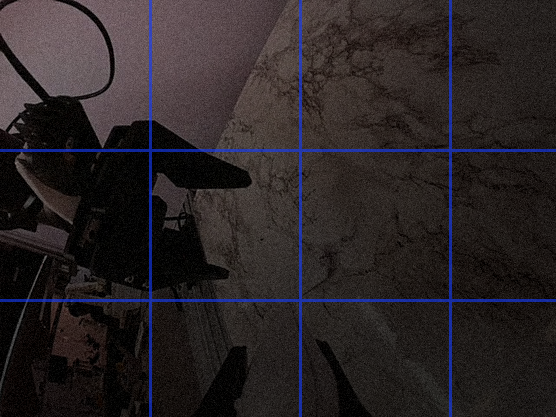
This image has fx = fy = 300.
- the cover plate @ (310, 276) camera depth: 0.265m.
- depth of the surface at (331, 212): 0.269m.
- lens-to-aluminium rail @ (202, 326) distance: 0.450m.
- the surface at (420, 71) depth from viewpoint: 0.211m.
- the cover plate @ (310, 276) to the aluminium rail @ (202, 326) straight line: 0.270m.
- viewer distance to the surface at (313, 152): 0.320m.
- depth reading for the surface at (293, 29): 0.478m.
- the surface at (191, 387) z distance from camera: 0.426m.
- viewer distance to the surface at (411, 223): 0.190m.
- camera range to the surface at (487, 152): 0.150m.
